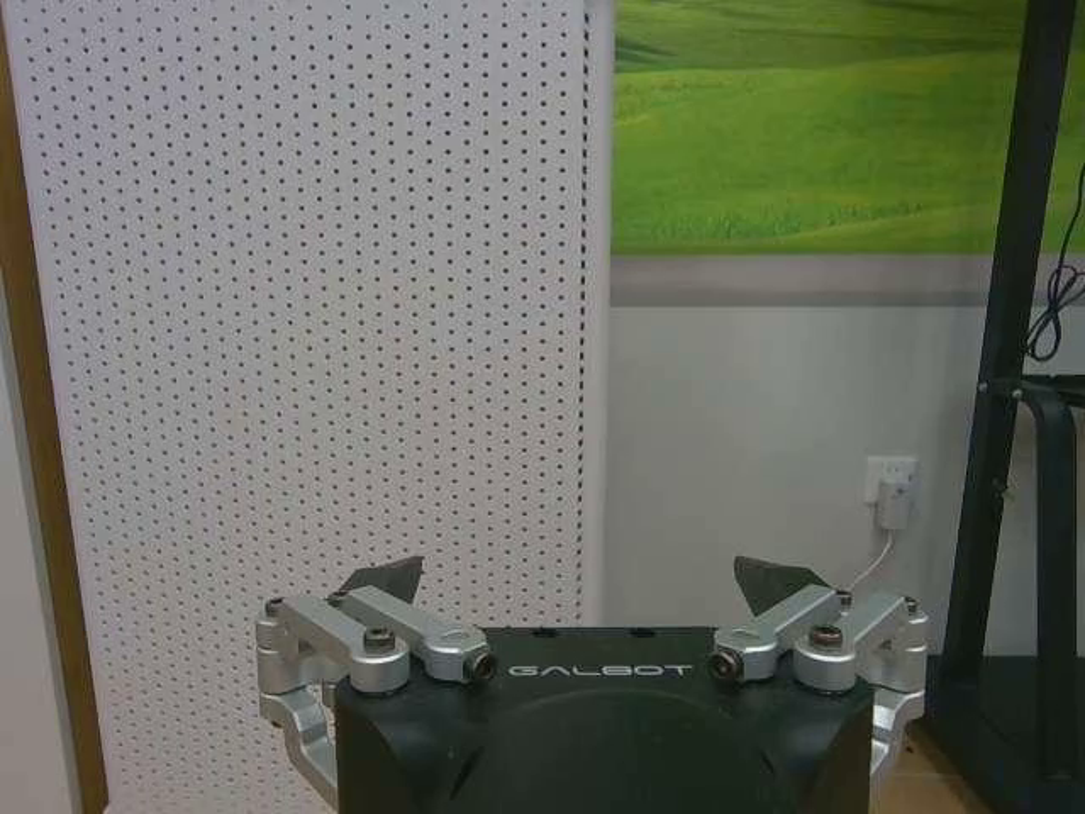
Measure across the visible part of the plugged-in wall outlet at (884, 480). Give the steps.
Real size ≈ 8.1 cm
Edges: (865, 480), (914, 480)
Apparent size = 914 - 865 = 49 px
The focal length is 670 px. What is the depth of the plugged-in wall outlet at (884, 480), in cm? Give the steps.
Depth = focal length × real size / apparent size = 670 × 8.1 / 49 = 110.8 cm
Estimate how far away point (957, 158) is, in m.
1.05
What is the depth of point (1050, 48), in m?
0.90
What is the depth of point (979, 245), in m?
1.08
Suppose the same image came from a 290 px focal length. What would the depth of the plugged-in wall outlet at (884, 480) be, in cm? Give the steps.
Depth = focal length × real size / apparent size = 290 × 8.1 / 49 = 47.9 cm
